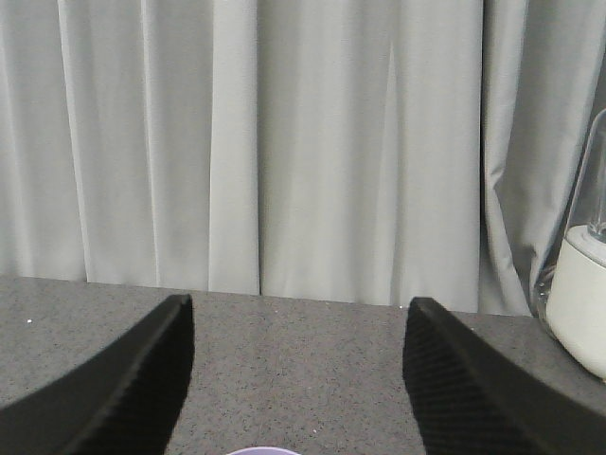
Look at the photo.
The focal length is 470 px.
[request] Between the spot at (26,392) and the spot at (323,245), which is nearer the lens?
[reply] the spot at (26,392)
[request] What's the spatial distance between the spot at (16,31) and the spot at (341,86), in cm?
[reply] approx. 51.0 cm
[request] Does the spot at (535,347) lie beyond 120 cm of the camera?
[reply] no
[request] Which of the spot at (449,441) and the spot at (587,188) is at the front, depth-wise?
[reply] the spot at (449,441)
